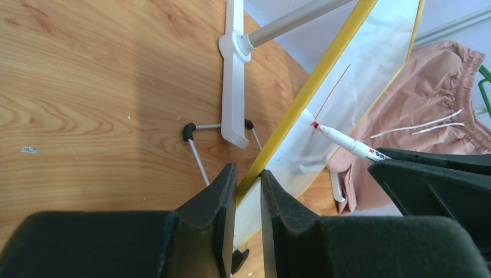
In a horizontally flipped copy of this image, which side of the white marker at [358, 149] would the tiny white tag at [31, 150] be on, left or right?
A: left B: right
B
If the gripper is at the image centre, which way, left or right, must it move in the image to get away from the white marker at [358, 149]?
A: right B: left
B
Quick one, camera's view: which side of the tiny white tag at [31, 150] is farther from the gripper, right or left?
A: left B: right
A
